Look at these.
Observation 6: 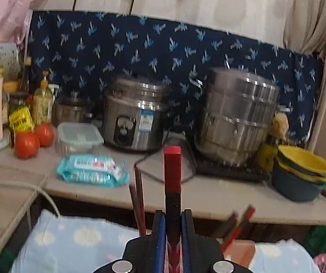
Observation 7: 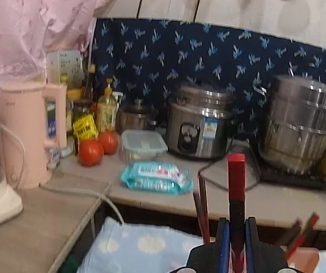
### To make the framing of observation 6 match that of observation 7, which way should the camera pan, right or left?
Left.

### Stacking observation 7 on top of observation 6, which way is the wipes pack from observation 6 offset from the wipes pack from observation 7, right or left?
Left.

